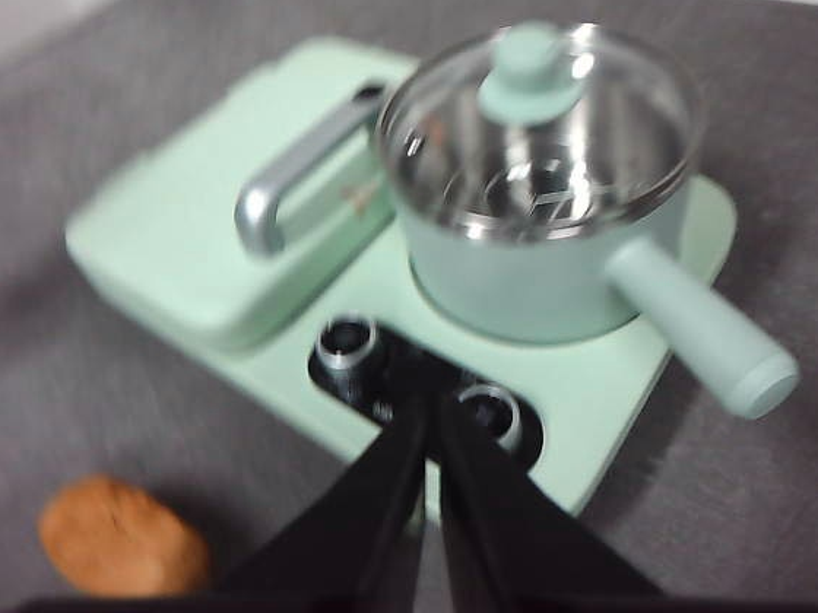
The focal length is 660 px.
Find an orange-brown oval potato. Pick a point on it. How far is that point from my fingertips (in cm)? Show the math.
Where the fingertips would meet: at (434, 418), depth: about 12.3 cm
Orange-brown oval potato: at (111, 539), depth: about 32.2 cm
Forward = object depth - fingertip depth = 32.2 - 12.3 = 19.9 cm
Right of the fingertips: about -15.6 cm
Down from the fingertips: about 10.6 cm
Distance = sqrt(forward^2 + right^2 + down^2) = sqrt(19.9^2 + (-15.6)^2 + 10.6^2) = 27.4 cm
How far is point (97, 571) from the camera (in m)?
0.315
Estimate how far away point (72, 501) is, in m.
0.338
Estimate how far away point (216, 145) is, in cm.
45.5
